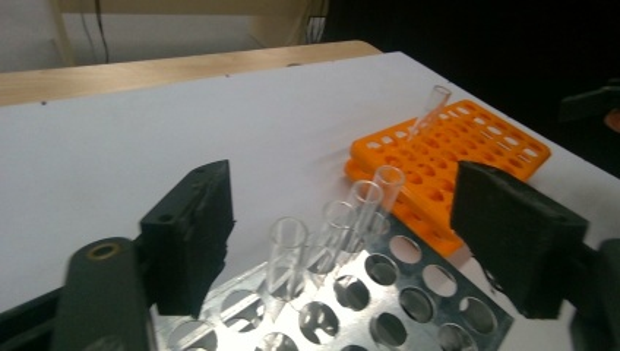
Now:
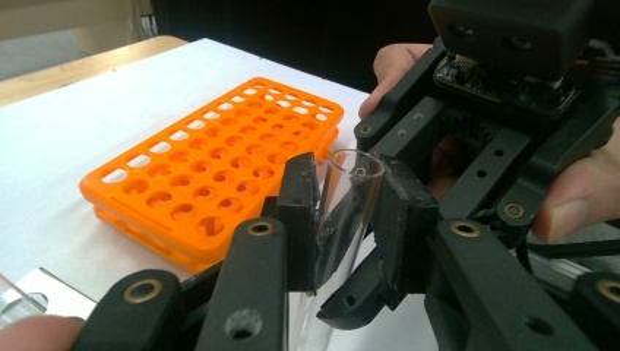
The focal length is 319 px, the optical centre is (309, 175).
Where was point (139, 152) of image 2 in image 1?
[386, 134]
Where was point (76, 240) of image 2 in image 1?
[325, 187]
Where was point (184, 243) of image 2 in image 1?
[439, 218]
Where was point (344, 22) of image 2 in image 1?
[512, 65]
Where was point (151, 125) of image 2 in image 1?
[366, 114]
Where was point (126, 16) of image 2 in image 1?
[297, 14]
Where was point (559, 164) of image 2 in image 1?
out of view
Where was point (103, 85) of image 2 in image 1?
[326, 71]
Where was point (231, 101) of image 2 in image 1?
[448, 114]
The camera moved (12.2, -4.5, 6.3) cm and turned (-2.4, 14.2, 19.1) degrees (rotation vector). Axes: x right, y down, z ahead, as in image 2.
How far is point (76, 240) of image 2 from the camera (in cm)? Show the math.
Same point in image 1: (325, 187)
Lens distortion: small
With the camera's turn undone = (325, 187) rotated by (2.4, -14.2, -19.1) degrees = (247, 181)
Parallax in x = 247 − 76 = 171 px
Pixels from centre = 247 − 309 = -62 px
Depth = (focal length × move right − pixels from centre × move ahead) ÷ parallax = (319 × 12.2 − (-62) × 6.3) ÷ 171 = (3891.8 − (-390.6)) ÷ 171 = 4282.4 ÷ 171 = 25.0 cm
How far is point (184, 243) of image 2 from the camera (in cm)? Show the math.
Same point in image 1: (439, 218)
Lens distortion: small
With the camera's turn undone = (439, 218) rotated by (2.4, -14.2, -19.1) degrees = (359, 173)
Parallax in x = 359 − 184 = 175 px
Pixels from centre = 359 − 309 = 50 px
Depth = (focal length × move right − pixels from centre × move ahead) ÷ parallax = (319 × 12.2 − 50 × 6.3) ÷ 175 = (3891.8 − 315) ÷ 175 = 3576.8 ÷ 175 = 20.4 cm
